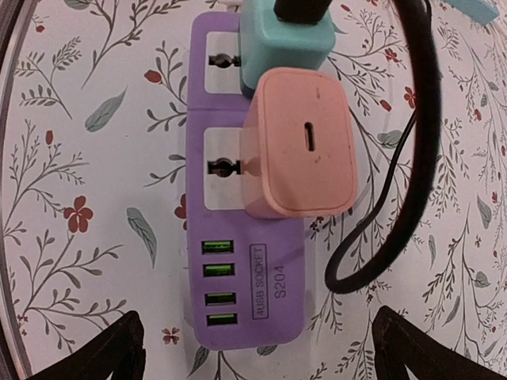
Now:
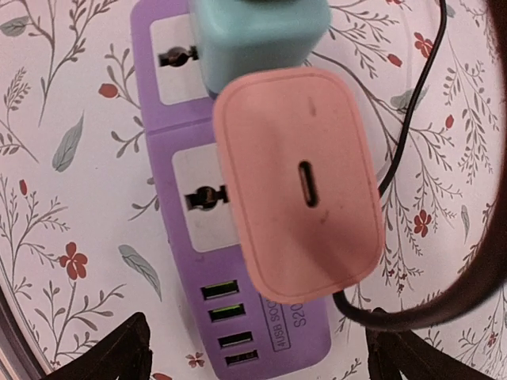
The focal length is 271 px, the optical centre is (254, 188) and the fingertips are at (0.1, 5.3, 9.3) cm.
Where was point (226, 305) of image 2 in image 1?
[219, 262]
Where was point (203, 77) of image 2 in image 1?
[242, 77]
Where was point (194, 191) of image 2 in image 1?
[215, 160]
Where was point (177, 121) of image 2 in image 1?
[214, 106]
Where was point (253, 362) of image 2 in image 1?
[232, 326]
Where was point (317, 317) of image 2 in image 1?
[295, 292]
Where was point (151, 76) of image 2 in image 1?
[201, 69]
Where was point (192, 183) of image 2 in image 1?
[215, 153]
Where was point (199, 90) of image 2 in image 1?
[234, 88]
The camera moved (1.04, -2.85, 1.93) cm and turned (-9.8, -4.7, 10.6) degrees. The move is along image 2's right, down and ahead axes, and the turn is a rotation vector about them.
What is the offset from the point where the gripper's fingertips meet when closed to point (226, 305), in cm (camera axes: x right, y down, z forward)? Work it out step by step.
In image 1: (219, 262)
Lens distortion: small
With the camera's turn undone = (219, 262) rotated by (9.8, 4.7, -10.6) degrees = (252, 217)
Shift in y = 217 - 305 = -88 px
Pixels from centre = 217 - 188 = 29 px
Depth = (focal length * move down - pixels from centre * move ahead) / shift = (271 * (-2.85) - 29 * 1.93) / (-88) = (-772.35 - 55.97) / (-88) = -828.32 / (-88) = 9.4 cm
Right of the camera ~ -1.1 cm
Down from the camera ~ 4.4 cm
Offset = (right, down, depth) - fingertips = (-1.1, 4.4, 9.4) - (0.1, 5.3, 9.3) = (-1.2, -0.9, 0.1) cm
Between the fingers? yes
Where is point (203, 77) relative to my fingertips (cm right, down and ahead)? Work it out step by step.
In image 1: (242, 77)
Lens distortion: small
With the camera's turn undone = (242, 77) rotated by (9.8, 4.7, -10.6) degrees = (238, 21)
Shift in y = 21 - 77 = -56 px
Pixels from centre = 21 - 188 = -167 px
Depth = (focal length * move down - pixels from centre * move ahead) / shift = (271 * (-2.85) - (-167) * 1.93) / (-56) = (-772.35 - (-322.31)) / (-56) = -450.04 / (-56) = 8.0 cm
Right of the camera ~ -1.6 cm
Down from the camera ~ -3.5 cm
Offset = (right, down, depth) - fingertips = (-1.6, -3.5, 8.0) - (0.1, 5.3, 9.3) = (-1.7, -8.8, -1.3) cm
Between the fingers? no
